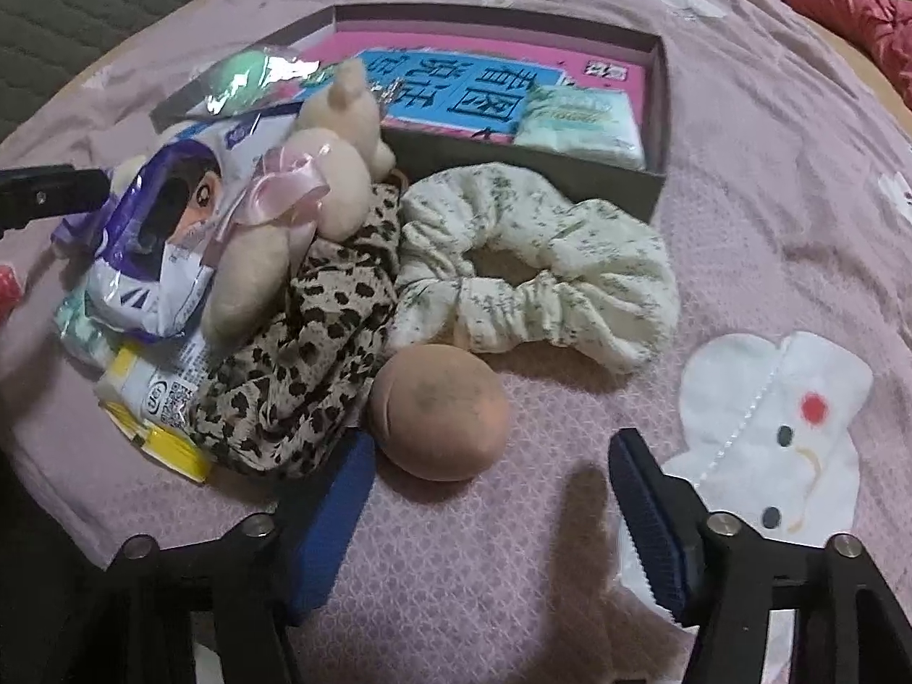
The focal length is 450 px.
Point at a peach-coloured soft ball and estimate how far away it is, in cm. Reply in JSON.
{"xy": [440, 413], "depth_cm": 10.5}
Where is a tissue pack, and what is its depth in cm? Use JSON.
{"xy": [580, 120], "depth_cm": 17.4}
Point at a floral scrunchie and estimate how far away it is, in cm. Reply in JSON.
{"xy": [540, 272], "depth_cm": 15.5}
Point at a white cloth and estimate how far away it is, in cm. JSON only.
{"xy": [771, 424], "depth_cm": 13.5}
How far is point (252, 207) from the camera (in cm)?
10.7
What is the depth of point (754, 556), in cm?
6.2
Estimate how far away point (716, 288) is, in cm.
16.9
